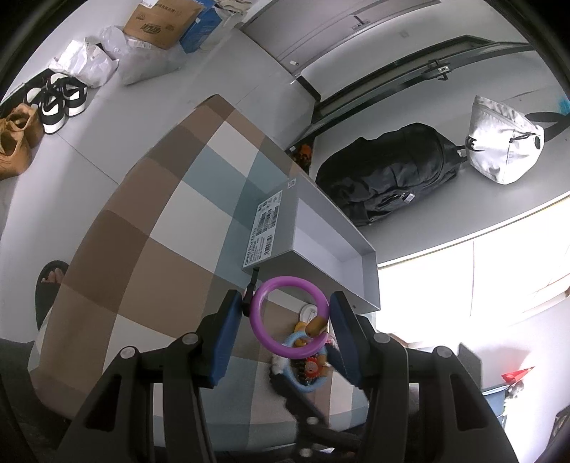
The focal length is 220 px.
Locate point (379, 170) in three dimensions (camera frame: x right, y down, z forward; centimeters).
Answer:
(25.2, -19.4, 52.3)

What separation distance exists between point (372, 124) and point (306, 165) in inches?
17.41

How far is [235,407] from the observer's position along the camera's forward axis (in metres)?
0.14

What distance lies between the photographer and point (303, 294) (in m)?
0.24

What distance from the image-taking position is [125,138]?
0.52 meters

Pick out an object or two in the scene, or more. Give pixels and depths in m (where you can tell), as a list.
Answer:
- purple bangle [290, 317]
- open grey box [317, 256]: 0.304 m
- checked worktop [142, 249]: 0.137 m

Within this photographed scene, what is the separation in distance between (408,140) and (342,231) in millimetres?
447

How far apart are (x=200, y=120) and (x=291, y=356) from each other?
25.3cm

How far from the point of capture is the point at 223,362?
0.08m

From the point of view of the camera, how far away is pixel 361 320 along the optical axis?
0.09 m

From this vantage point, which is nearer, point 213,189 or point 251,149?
point 213,189

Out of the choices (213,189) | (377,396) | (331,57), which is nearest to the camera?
(377,396)

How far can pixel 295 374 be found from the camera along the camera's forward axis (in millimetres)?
196

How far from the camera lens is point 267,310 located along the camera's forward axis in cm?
21.0

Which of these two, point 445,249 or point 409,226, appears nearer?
point 445,249

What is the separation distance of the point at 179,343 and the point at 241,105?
1.28 m

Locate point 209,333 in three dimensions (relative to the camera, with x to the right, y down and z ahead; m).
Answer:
(-0.031, 0.037, 0.081)

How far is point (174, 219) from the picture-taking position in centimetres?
16.5
